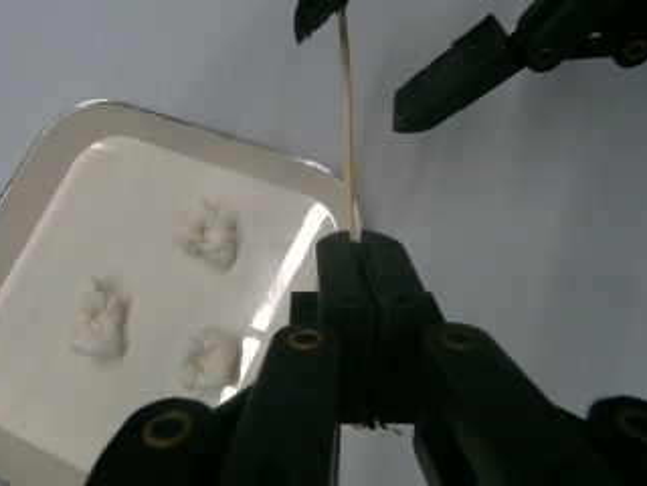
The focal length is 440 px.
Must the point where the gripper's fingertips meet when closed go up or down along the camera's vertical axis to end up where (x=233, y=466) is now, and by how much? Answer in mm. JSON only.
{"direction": "down", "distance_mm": 17}

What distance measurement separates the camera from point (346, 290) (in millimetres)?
83

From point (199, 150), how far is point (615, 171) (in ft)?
0.585

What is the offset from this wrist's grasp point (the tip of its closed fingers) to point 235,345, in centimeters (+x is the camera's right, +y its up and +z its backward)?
(-4.0, -3.2, -5.6)

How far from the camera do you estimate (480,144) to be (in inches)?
7.64

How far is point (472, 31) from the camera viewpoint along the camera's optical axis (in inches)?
5.47

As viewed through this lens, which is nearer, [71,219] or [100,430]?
[100,430]

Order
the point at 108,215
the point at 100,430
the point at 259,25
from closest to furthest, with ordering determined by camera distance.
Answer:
the point at 100,430 → the point at 108,215 → the point at 259,25

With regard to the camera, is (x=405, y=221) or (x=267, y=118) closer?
(x=405, y=221)

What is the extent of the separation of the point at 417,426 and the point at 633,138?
0.178 m

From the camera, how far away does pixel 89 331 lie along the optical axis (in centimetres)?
16.7

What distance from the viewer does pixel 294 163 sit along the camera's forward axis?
0.179 meters

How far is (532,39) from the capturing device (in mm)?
123

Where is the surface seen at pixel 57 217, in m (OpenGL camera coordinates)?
(-0.122, 0.012, -0.196)

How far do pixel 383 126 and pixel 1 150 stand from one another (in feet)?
0.618

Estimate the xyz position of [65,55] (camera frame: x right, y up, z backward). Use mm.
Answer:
(-137, 99, -227)

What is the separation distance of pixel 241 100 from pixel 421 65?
87 millimetres

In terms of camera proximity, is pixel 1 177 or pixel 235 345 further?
pixel 1 177

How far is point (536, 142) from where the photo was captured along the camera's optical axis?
0.631ft

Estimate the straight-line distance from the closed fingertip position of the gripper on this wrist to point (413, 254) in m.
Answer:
0.075

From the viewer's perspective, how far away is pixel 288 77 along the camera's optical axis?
21.2 centimetres

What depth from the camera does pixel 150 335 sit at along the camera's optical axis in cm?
17.7

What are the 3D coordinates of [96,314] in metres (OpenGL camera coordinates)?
(-0.091, -0.029, -0.171)

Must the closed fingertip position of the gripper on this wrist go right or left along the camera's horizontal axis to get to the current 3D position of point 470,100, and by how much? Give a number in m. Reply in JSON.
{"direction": "right", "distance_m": 0.039}

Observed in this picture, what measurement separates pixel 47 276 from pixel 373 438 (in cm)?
15.3

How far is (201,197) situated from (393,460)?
0.433ft

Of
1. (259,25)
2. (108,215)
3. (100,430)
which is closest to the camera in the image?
(100,430)
